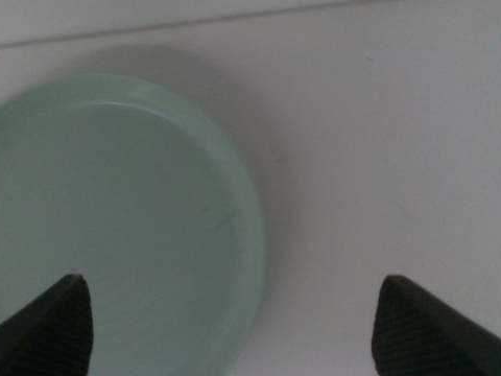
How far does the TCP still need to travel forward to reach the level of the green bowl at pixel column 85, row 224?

13.7 cm

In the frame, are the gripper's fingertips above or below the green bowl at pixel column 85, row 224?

Below

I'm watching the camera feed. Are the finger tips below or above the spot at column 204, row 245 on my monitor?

Below

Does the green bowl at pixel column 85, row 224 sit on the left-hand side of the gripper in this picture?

Yes

